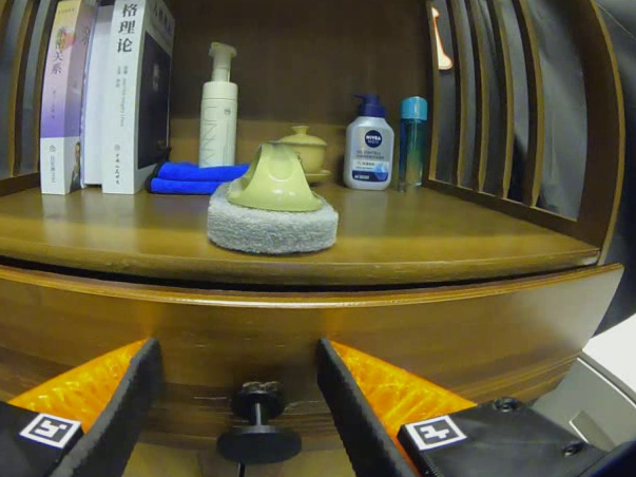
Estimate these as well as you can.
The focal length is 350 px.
What is the distance between the camera and the surface at x=382, y=194? Tell me briefly.
From where the picture was taken, the surface at x=382, y=194 is about 403 mm away.
From this vantage point, how far off is the surface at x=418, y=151? Tell me briefly.
Relative to the camera, the surface at x=418, y=151 sits at a depth of 433 mm.
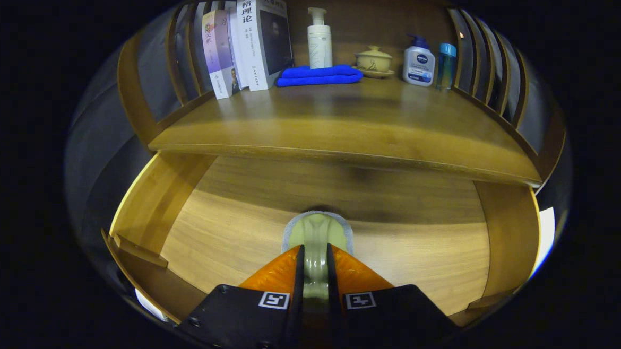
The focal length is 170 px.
What is the distance between the camera and the surface at x=438, y=198? Tell me briefly.
From where the picture was taken, the surface at x=438, y=198 is about 191 mm away.
From this vantage point, how far off is the surface at x=365, y=239? Tell me briefly.
Relative to the camera, the surface at x=365, y=239 sits at a depth of 169 mm.
